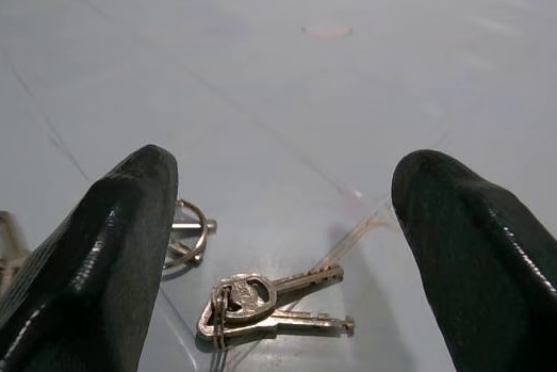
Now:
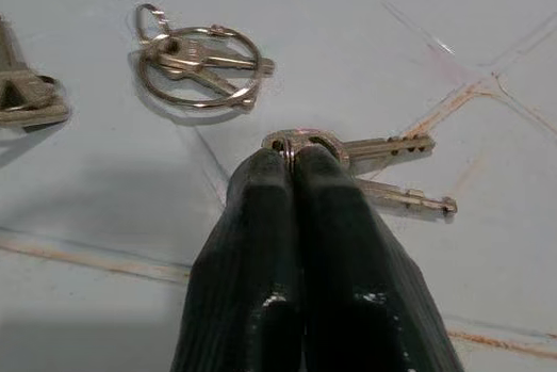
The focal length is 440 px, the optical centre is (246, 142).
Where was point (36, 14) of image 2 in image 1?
[34, 205]
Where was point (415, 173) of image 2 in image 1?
[326, 298]
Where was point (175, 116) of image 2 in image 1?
hidden
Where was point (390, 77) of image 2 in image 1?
[307, 220]
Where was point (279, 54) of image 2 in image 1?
[222, 213]
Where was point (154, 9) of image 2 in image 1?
hidden
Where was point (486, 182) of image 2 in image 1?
[379, 298]
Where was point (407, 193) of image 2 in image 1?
[317, 317]
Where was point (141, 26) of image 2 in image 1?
hidden
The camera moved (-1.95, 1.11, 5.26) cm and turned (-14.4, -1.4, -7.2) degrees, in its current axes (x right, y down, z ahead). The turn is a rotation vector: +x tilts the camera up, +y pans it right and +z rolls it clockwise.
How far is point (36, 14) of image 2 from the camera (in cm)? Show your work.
In image 1: (34, 205)
Lens distortion: small
With the camera's turn undone = (34, 205) rotated by (14.4, 1.4, 7.2) degrees = (47, 68)
Disparity in y = 68 - 14 = 54 px
Pixels from centre = 68 - 142 = -74 px
Depth = (focal length * move down - pixels from centre * move ahead) / disparity = (440 * 1.11 - (-74) * 5.26) / 54 = (488.4 - (-389.24)) / 54 = 877.64 / 54 = 16.3 cm
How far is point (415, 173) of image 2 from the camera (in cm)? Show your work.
In image 1: (326, 298)
Lens distortion: small
With the camera's turn undone = (326, 298) rotated by (14.4, 1.4, 7.2) degrees = (320, 191)
Disparity in x = 320 - 415 = -95 px
Pixels from centre = 320 - 246 = 74 px
Depth = (focal length * move right - pixels from centre * move ahead) / disparity = (440 * (-1.95) - 74 * 5.26) / (-95) = (-858 - 389.24) / (-95) = -1247.24 / (-95) = 13.1 cm
